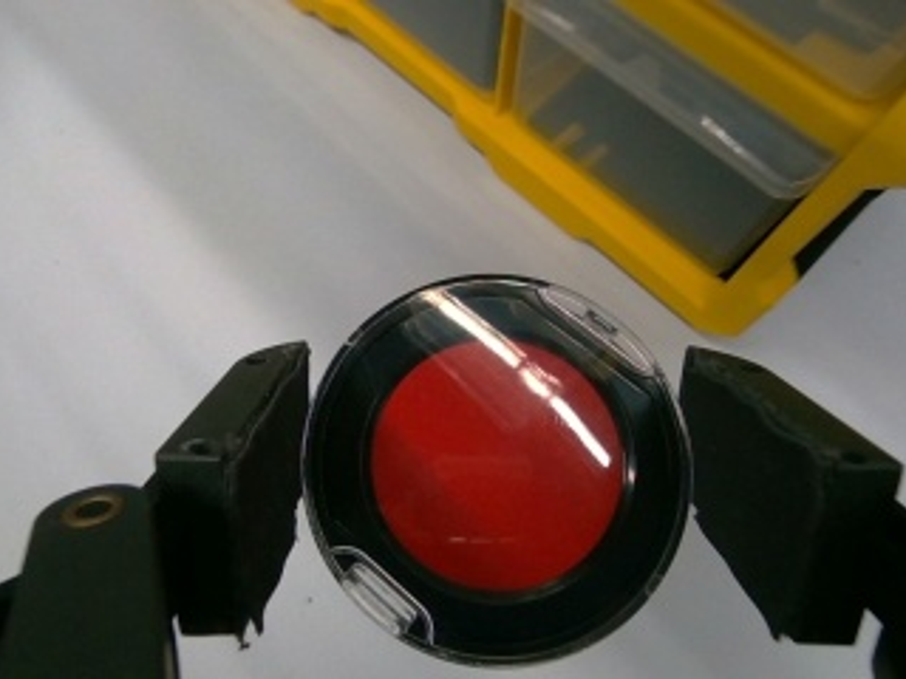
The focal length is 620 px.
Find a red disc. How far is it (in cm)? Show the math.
Pixel: (496, 454)
Edge pixels: (372, 466), (624, 466)
Apparent size = 624 - 372 = 252 px
Actual size ≈ 3.3 cm
Depth = focal length * actual size / apparent size = 620 * 3.3 / 252 = 8.1 cm
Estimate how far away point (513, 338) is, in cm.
8.5
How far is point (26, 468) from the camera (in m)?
0.24
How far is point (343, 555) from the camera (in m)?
0.08
